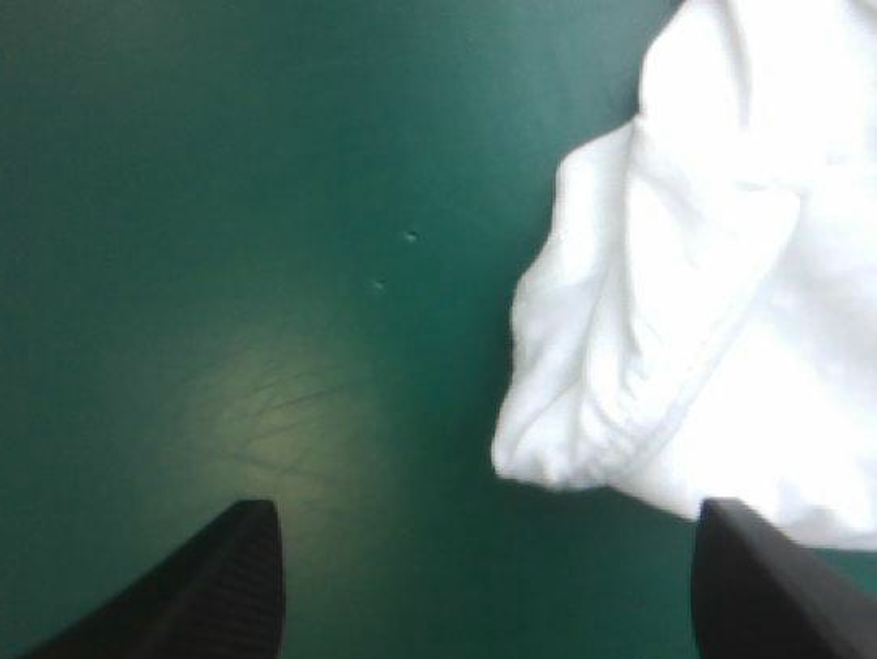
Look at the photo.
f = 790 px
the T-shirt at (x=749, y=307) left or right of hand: Right
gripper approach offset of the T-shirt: 6.0 centimetres
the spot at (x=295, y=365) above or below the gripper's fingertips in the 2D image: Above
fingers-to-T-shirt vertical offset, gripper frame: 1.9 centimetres up
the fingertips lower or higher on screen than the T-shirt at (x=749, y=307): Lower
